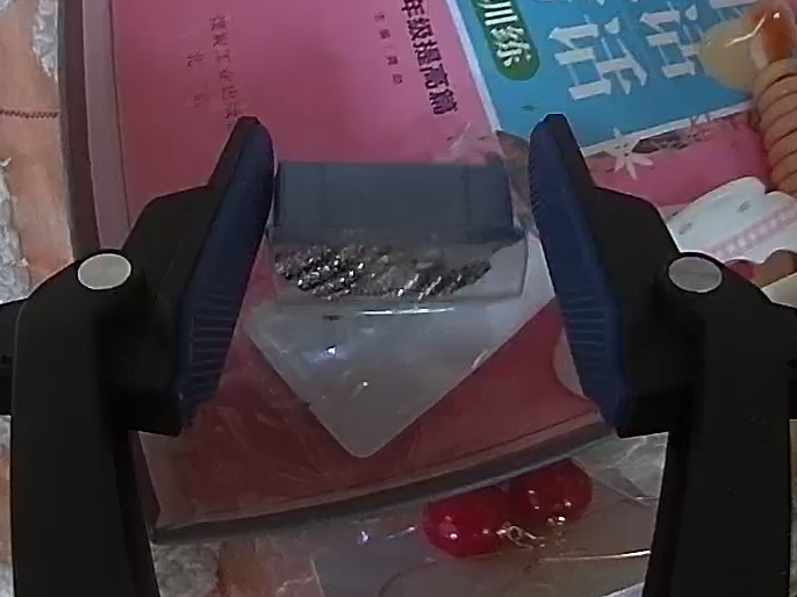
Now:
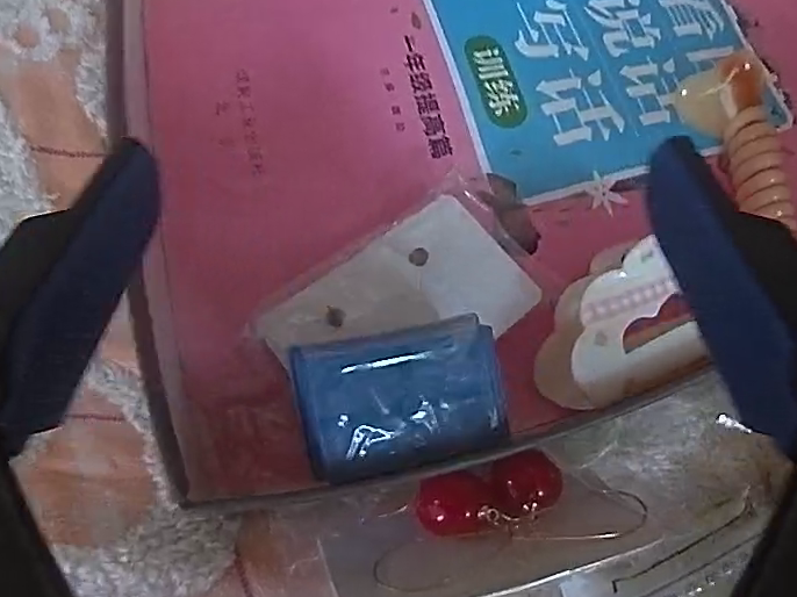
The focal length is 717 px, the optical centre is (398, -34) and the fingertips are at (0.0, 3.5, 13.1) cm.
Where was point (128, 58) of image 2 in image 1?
[88, 4]
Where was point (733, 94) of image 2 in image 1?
[763, 44]
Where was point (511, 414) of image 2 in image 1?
[529, 407]
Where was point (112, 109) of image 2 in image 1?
[67, 62]
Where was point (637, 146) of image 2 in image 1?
[661, 101]
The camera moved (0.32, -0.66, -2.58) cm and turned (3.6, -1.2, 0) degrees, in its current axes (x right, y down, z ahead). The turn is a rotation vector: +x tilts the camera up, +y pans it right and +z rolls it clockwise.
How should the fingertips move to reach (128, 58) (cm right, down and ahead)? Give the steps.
Match in image 1: (88, 4)
Lens distortion: too large to triangulate
Depth ≈ 19.3 cm
Right of the camera ≈ -7.7 cm
Down from the camera ≈ 2.6 cm
Offset = (right, down, depth) − fingertips = (-7.7, 2.6, 19.3) − (0.0, 3.5, 13.1) = (-7.7, -0.9, 6.2) cm
Between the fingers? no
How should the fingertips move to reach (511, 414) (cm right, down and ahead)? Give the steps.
Match in image 1: (529, 407)
Lens distortion: too large to triangulate
Depth ≈ 15.2 cm
Right of the camera ≈ 2.8 cm
Down from the camera ≈ 11.2 cm
Offset = (right, down, depth) − fingertips = (2.8, 11.2, 15.2) − (0.0, 3.5, 13.1) = (2.8, 7.7, 2.1) cm
Between the fingers? no
